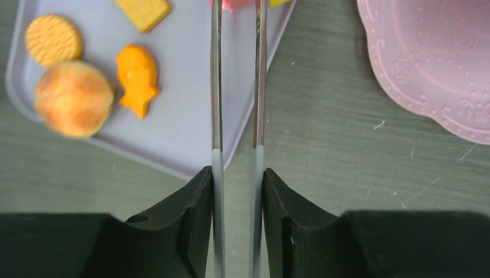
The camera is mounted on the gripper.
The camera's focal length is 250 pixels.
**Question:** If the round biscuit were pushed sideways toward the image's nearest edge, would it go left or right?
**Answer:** left

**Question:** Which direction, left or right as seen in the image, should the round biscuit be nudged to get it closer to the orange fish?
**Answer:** right

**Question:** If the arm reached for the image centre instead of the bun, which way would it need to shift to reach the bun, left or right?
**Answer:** left

